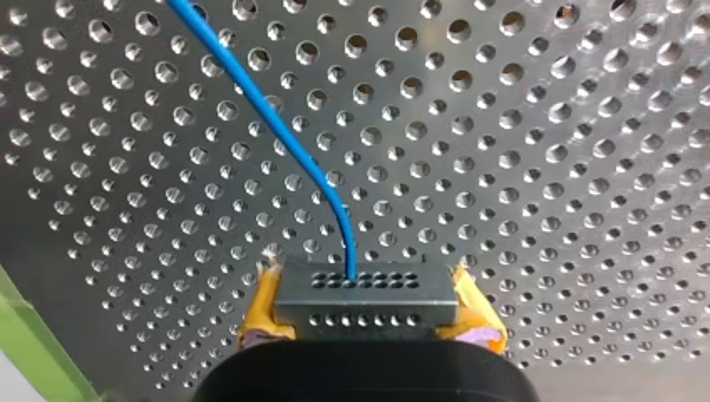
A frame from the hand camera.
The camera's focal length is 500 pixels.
[INFO] the grey rectangular metal connector located at 365,304 to the spot at 481,386 dist: 4.0 cm
[INFO] the grey rectangular metal connector located at 365,304 camera range: 11.2 cm
[INFO] depth reading for the spot at 57,39: 20.6 cm
[INFO] measured depth of the spot at 334,97: 21.4 cm
